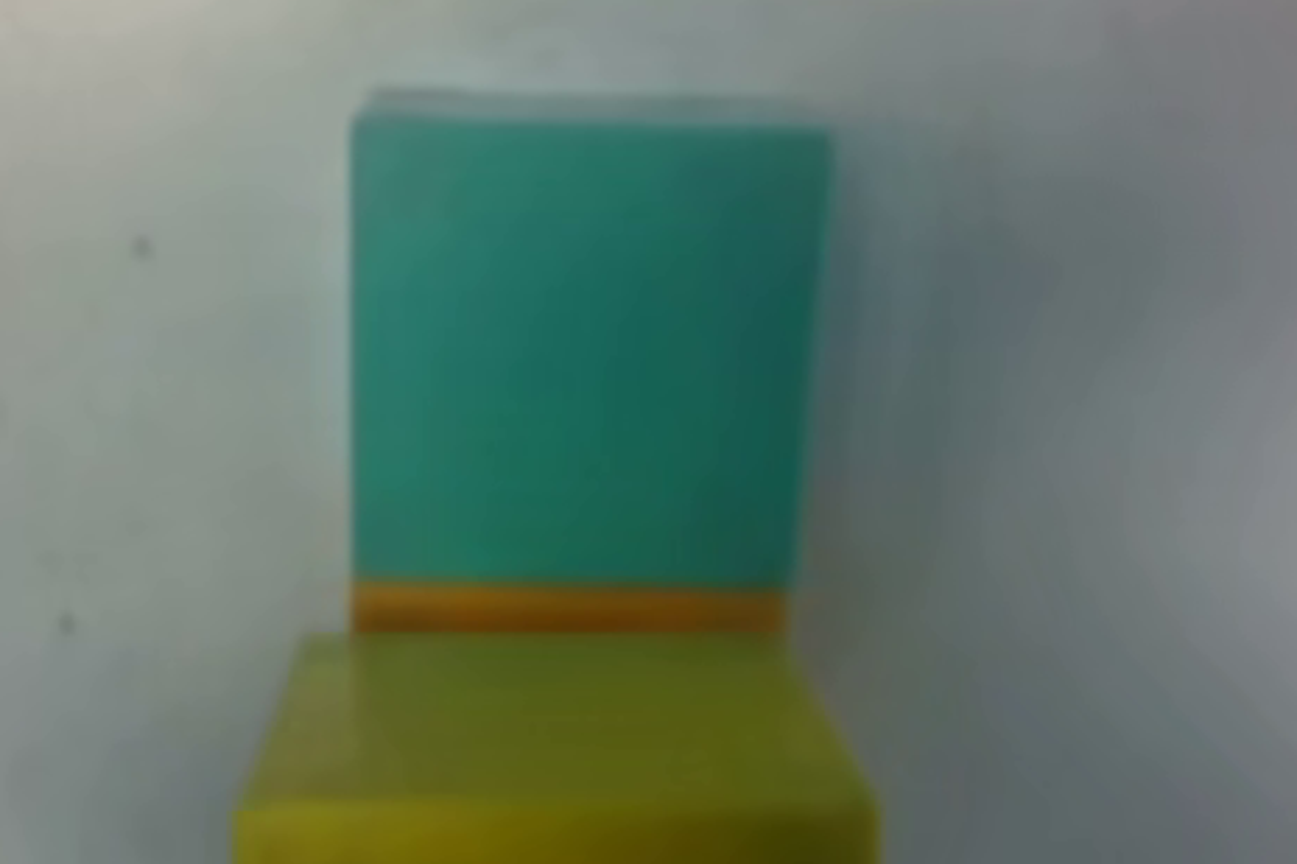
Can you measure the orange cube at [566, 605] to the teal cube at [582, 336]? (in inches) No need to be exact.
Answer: Approx. 1 inch.
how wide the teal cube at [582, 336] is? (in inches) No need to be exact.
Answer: Approx. 2 inches.
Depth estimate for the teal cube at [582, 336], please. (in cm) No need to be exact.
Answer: Approx. 16 centimeters.
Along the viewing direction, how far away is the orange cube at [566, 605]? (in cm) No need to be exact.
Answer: Approx. 17 centimeters.
